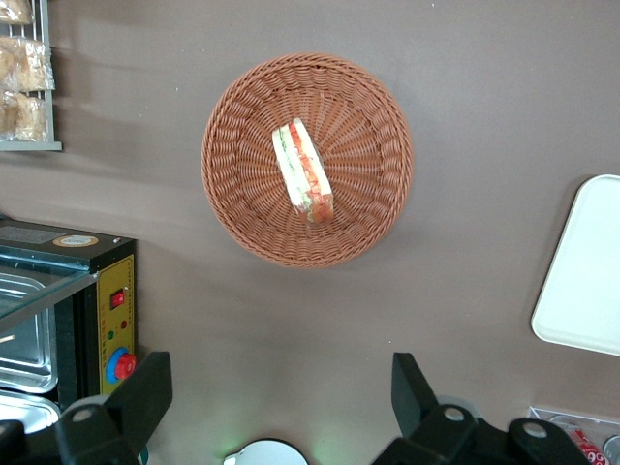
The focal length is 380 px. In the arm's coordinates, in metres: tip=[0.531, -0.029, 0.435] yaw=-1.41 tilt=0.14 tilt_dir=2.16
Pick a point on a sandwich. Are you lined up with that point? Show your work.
Sandwich: pixel (302, 171)
Where the gripper would land: (337, 211)
Error right in the picture ≈ -0.038 m
Error up in the picture ≈ 0.064 m
Picture right, in the arm's axes = (cos(yaw), sin(yaw)) = (cos(-1.41), sin(-1.41)) = (0.160, -0.987)
Picture up, in the arm's axes = (-sin(yaw), cos(yaw)) = (0.987, 0.160)
Move = error right · picture right + error up · picture up = -0.038 · (0.160, -0.987) + 0.064 · (0.987, 0.160) = (0.057, 0.048) m
Target = tip + move = (0.531, -0.029) + (0.057, 0.048) = (0.588, 0.019) m
Length of the move = √(0.057² + 0.048²) = 0.075 m
Lined up (within 0.02 m)? 0.075 ≥ 0.02, so no
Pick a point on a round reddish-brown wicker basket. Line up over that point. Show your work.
Round reddish-brown wicker basket: pixel (232, 194)
Where the gripper would land: (337, 211)
Error right in the picture ≈ -0.156 m
Error up in the picture ≈ 0.027 m
Picture right, in the arm's axes = (cos(yaw), sin(yaw)) = (cos(-1.41), sin(-1.41)) = (0.160, -0.987)
Picture up, in the arm's axes = (-sin(yaw), cos(yaw)) = (0.987, 0.160)
Move = error right · picture right + error up · picture up = -0.156 · (0.160, -0.987) + 0.027 · (0.987, 0.160) = (0.002, 0.158) m
Target = tip + move = (0.531, -0.029) + (0.002, 0.158) = (0.533, 0.129) m
Length of the move = √(0.002² + 0.158²) = 0.158 m
Lined up before moving (within 0.02 m)? 0.158 ≥ 0.02, so no
